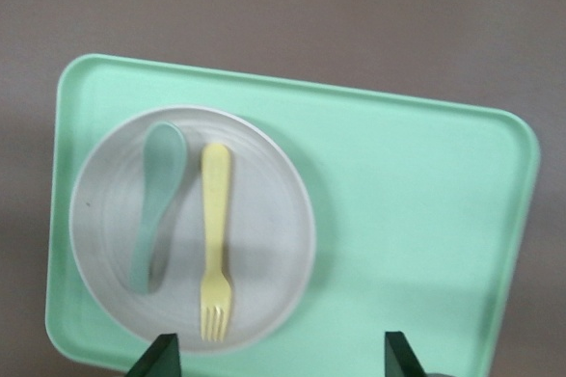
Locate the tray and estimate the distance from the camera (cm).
(411, 244), 29.6 cm
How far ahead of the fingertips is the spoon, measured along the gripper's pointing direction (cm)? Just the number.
14.1
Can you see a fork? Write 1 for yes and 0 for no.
1
